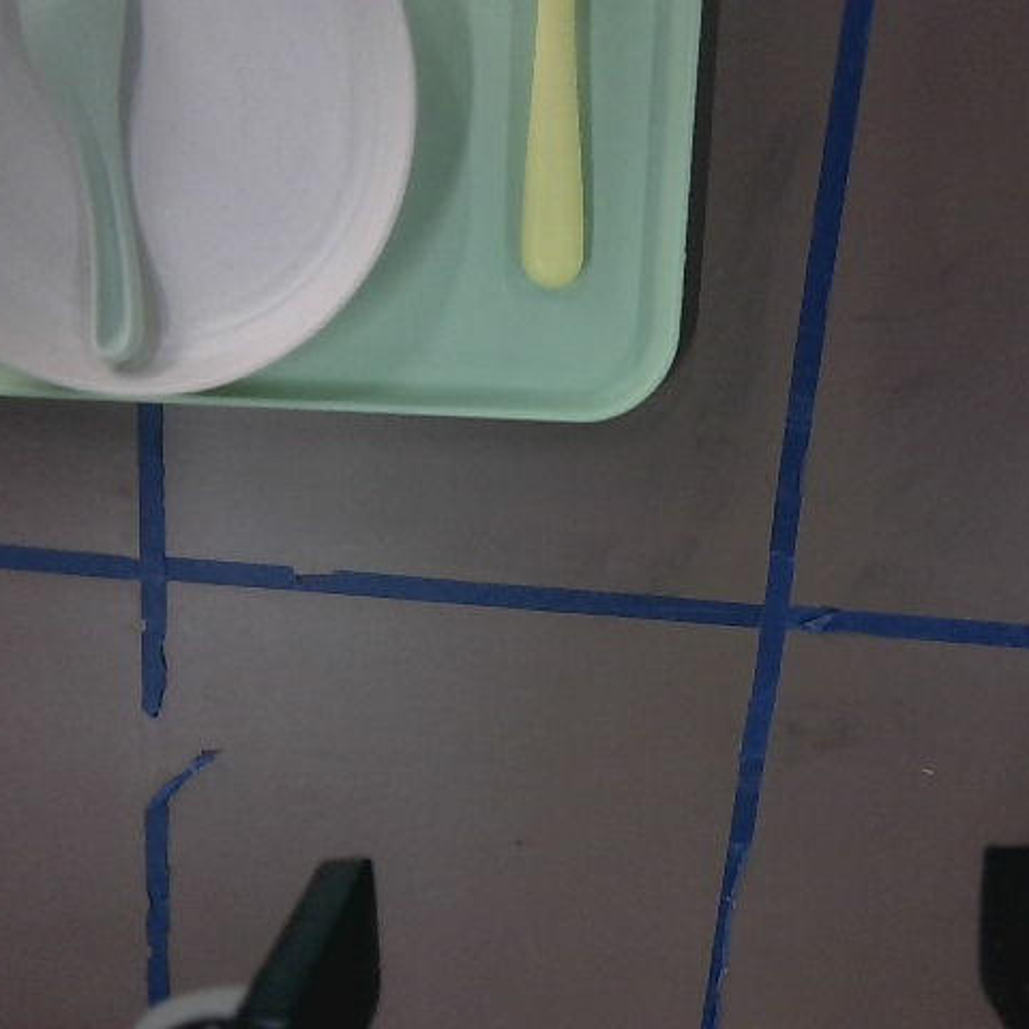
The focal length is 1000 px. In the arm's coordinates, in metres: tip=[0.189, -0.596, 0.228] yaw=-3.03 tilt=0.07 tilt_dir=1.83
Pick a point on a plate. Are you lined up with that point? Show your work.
Plate: pixel (273, 196)
Going straight down, the gripper lands at: (627, 565)
Offset right in the image ≈ -0.124 m
Offset up in the image ≈ 0.140 m
Image right, in the arm's axes = (cos(yaw), sin(yaw)) = (cos(-3.03), sin(-3.03)) = (-0.994, -0.111)
Image up, in the arm's axes = (-sin(yaw), cos(yaw)) = (0.111, -0.994)
Move = offset right * image right + offset up * image up = -0.124 * (-0.994, -0.111) + 0.140 * (0.111, -0.994) = (0.139, -0.125) m
Goal = tip + move = (0.189, -0.596) + (0.139, -0.125) = (0.328, -0.721) m
Distance to move = sqrt(0.139^2 + (-0.125)^2) = 0.187 m
Lined up (within 0.02 m)? 0.187 >= 0.02, so no
